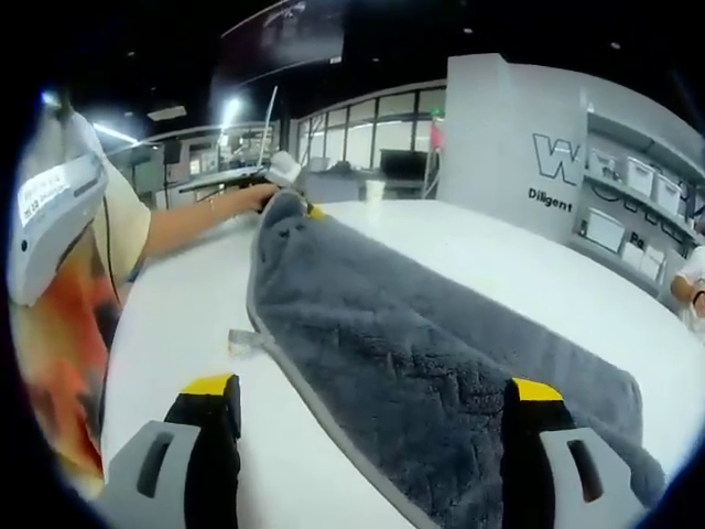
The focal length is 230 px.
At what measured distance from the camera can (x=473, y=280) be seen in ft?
1.11

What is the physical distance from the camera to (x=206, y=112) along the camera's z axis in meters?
3.62

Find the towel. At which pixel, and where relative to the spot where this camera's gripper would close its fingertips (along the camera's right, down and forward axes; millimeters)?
(419, 363), offset (33, 17, 50)

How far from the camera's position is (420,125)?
10.726 ft

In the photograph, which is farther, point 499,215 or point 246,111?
point 246,111

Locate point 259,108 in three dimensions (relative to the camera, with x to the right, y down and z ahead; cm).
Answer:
(-257.5, -405.5, 422.5)

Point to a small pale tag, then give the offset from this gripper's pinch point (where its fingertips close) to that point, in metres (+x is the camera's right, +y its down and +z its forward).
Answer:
[240,339], offset (-0.127, 0.006, 0.062)

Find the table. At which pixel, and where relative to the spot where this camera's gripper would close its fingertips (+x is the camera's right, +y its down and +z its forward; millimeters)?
(177,332), offset (-206, 6, 53)

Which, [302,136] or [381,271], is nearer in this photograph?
[381,271]

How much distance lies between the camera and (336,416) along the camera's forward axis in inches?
5.21

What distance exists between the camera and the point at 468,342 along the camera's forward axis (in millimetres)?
204

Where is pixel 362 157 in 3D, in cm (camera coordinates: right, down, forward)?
(-3.2, -245.9, 447.9)

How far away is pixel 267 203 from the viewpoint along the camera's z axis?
491 millimetres

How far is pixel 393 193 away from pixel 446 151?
2.898 ft

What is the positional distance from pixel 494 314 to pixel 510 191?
2.57m

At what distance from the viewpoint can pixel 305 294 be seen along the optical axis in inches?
10.05

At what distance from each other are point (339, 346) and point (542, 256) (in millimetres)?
613

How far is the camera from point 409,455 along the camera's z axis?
0.352 feet

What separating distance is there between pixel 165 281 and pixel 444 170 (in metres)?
2.97

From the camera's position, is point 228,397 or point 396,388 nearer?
point 228,397
